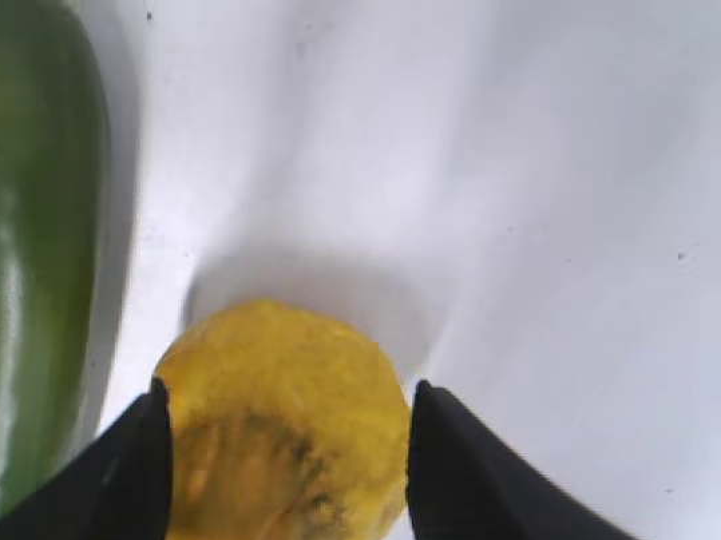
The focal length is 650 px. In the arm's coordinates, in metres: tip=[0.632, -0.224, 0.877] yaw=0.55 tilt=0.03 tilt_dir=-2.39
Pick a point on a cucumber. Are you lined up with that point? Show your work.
Cucumber: at (18, 123)
Going straight down, the gripper lands at: (292, 345)
Error right in the picture ≈ -0.058 m
Error up in the picture ≈ 0.049 m
Picture right, in the arm's axes = (cos(yaw), sin(yaw)) = (cos(0.55), sin(0.55)) = (0.853, 0.523)
Picture up, in the arm's axes = (-sin(yaw), cos(yaw)) = (-0.523, 0.853)
Move = error right × picture right + error up × picture up = -0.058 × (0.853, 0.523) + 0.049 × (-0.523, 0.853) = (-0.075, 0.011) m
New position = tip + move = (0.632, -0.224) + (-0.075, 0.011) = (0.557, -0.213) m
Distance to move = √((-0.075)² + 0.011²) = 0.076 m
Lined up (within 0.02 m)? 0.076 ≥ 0.02, so no
